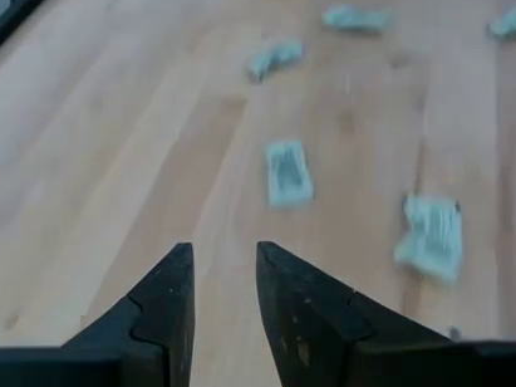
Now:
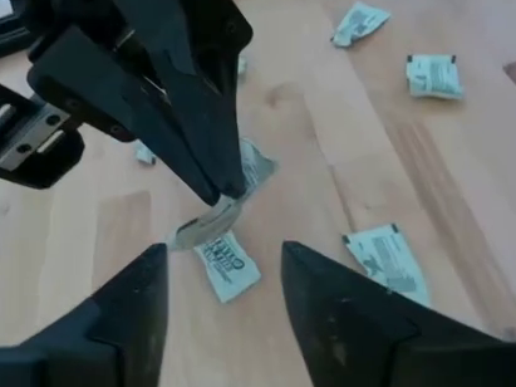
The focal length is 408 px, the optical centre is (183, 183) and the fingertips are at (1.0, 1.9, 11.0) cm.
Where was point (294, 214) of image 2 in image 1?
[367, 161]
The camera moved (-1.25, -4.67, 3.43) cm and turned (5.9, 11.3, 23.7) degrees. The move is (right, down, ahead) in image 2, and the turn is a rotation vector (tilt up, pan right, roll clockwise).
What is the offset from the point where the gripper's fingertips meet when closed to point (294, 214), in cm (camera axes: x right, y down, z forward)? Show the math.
Match in image 1: (367, 161)
Lens distortion: small
Corrected for the turn = (367, 161) rotated by (-5.9, -11.3, -23.7) degrees = (264, 151)
Shift in y = 151 - 214 = -63 px
Pixels from centre = 151 - 183 = -32 px
Depth = (focal length × move down - pixels from centre × move ahead) / shift = (408 × (-4.67) - (-32) × 3.43) / (-63) = (-1905.36 - (-109.76)) / (-63) = -1795.6 / (-63) = 28.5 cm
Right of the camera = (x - centre x) × depth / focal length = (294 - 183) × 28.5 / 408 = 7.8 cm
Down from the camera = (y - centre y) × depth / focal length = (214 - 183) × 28.5 / 408 = 2.2 cm
From the fingertips = (right, down, depth) - fingertips = (7.8, 2.2, 28.5) - (1.0, 1.9, 11.0) = (6.8, 0.3, 17.5) cm
Would closing now pinch that exact spot? no
